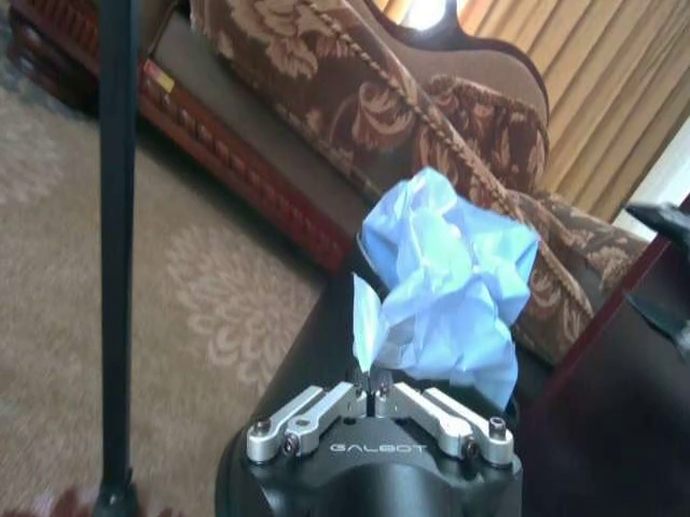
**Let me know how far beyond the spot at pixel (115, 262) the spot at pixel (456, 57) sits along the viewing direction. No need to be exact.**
146 centimetres

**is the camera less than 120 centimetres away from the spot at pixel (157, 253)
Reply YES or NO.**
YES

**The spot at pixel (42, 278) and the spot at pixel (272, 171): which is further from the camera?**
the spot at pixel (272, 171)

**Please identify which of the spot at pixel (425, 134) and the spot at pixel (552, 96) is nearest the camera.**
the spot at pixel (425, 134)

